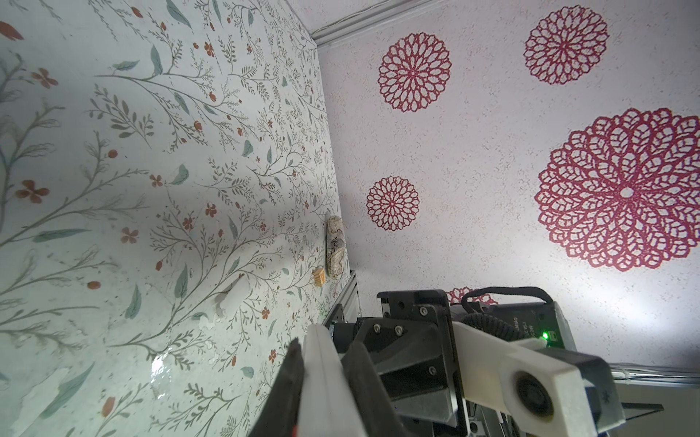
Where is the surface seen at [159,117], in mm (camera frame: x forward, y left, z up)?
(246, 170, 93)

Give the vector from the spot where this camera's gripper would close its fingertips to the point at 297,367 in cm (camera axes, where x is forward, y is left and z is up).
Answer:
(-2.2, 0.9, 0.9)

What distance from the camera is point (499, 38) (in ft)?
2.17

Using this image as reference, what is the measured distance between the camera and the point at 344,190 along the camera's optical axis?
2.794ft

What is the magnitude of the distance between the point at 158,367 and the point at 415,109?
80.5cm

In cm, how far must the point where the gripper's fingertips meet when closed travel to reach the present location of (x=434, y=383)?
12.7

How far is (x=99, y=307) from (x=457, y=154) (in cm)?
81.6

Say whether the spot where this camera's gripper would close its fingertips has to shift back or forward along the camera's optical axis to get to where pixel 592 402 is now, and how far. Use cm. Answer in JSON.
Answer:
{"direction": "forward", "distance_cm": 2.6}

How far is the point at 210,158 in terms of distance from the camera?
0.996 feet

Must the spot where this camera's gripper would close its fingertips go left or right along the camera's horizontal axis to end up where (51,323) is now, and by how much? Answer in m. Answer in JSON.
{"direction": "left", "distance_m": 0.180}

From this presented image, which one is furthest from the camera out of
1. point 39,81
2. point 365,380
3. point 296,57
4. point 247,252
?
point 296,57

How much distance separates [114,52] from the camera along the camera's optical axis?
0.21 m

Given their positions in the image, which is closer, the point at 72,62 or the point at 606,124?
the point at 72,62

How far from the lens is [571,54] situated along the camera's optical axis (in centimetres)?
61.7

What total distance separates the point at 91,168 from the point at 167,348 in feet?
0.52

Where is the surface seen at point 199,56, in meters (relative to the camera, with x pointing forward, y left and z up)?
(0.307, 0.162, 0.187)

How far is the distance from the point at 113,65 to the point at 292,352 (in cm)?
27.4

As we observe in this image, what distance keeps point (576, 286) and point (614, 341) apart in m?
0.16

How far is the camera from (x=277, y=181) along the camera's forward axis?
1.456ft

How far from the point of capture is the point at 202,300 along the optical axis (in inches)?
10.57

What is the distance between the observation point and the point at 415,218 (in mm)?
794

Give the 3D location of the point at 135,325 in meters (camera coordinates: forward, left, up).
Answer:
(0.205, 0.162, -0.085)

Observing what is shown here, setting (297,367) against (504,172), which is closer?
(297,367)

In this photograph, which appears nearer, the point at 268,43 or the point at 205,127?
the point at 205,127

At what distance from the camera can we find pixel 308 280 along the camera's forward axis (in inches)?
20.58

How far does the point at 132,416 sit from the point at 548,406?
0.28m

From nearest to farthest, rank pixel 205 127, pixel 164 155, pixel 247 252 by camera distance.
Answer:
pixel 164 155, pixel 205 127, pixel 247 252
